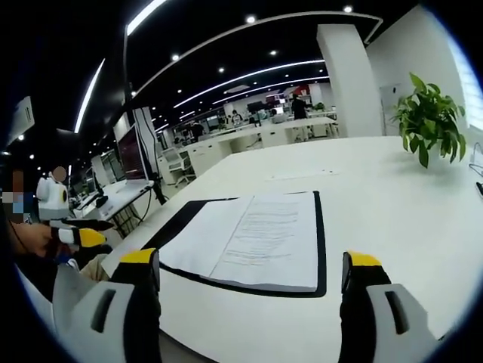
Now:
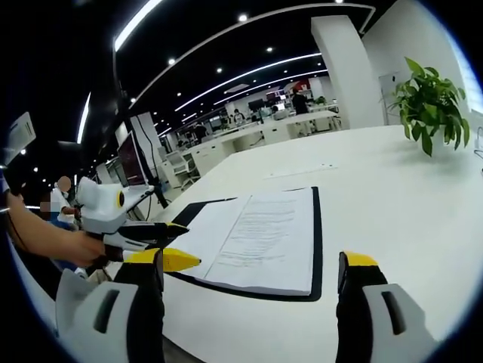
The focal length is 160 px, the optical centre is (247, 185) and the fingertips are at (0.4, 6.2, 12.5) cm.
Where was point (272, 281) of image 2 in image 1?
[279, 278]
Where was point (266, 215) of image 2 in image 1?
[269, 215]
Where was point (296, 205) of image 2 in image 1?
[298, 207]
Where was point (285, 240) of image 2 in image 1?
[290, 240]
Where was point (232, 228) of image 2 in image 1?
[235, 227]
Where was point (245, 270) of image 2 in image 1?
[252, 268]
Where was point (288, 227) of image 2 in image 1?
[292, 228]
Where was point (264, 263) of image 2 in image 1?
[271, 261]
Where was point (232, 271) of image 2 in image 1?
[239, 269]
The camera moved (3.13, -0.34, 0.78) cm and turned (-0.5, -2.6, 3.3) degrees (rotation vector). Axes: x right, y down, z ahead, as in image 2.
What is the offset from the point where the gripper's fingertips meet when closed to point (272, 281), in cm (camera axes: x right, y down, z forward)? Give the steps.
In image 1: (279, 278)
Lens distortion: too large to triangulate
Estimated depth ≈ 20.8 cm
Right of the camera ≈ 3.7 cm
Down from the camera ≈ 14.4 cm
From the fingertips = (right, down, depth) - fingertips = (3.7, 14.4, 20.8) - (0.4, 6.2, 12.5) = (3.3, 8.2, 8.3) cm
Would closing now pinch that exact spot? no
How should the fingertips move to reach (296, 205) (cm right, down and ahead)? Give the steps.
In image 1: (298, 207)
Lens distortion: too large to triangulate
Estimated depth ≈ 36.6 cm
Right of the camera ≈ 11.5 cm
Down from the camera ≈ 4.7 cm
From the fingertips = (right, down, depth) - fingertips = (11.5, 4.7, 36.6) - (0.4, 6.2, 12.5) = (11.1, -1.5, 24.1) cm
Would closing now pinch that exact spot? no
